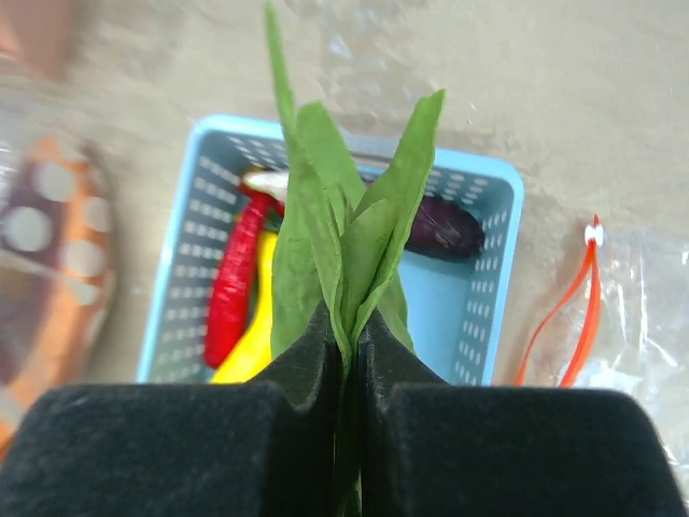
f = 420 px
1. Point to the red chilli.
(231, 280)
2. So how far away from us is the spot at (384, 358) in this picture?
93 mm
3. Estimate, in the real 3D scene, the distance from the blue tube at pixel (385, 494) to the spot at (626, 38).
I don't see a blue tube.
